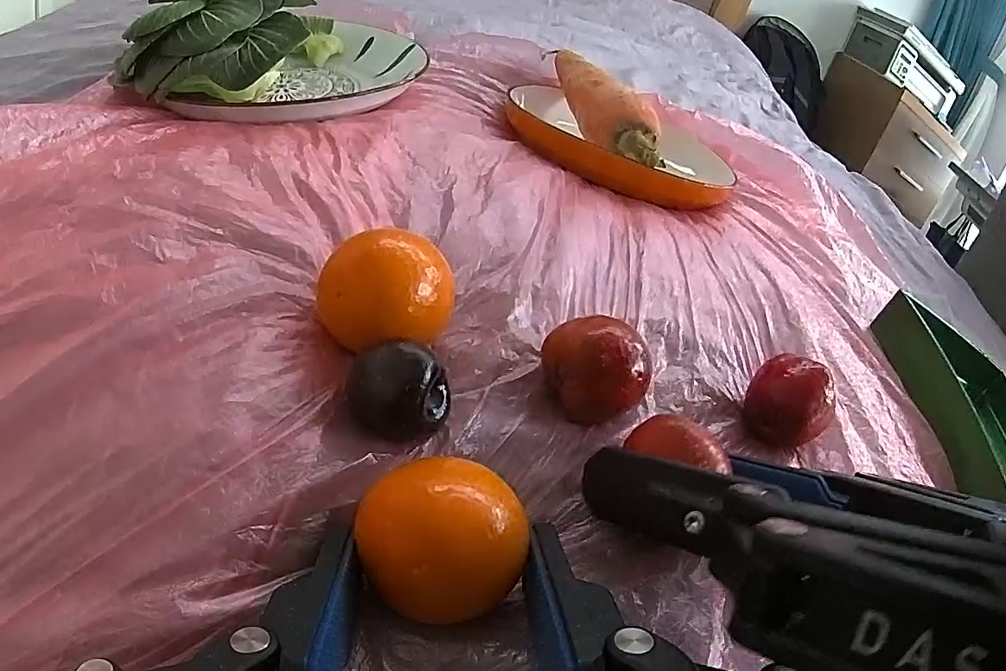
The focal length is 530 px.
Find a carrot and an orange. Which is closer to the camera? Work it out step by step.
Carrot: at (614, 118), depth ~ 26.8 cm
Orange: at (442, 535), depth ~ 9.8 cm
Comparison: 9.8 < 26.8
Closer to the camera: orange
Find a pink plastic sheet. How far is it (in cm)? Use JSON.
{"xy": [57, 430], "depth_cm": 10.0}
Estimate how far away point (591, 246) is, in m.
0.210
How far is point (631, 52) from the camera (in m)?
0.666
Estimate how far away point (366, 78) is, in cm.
32.4
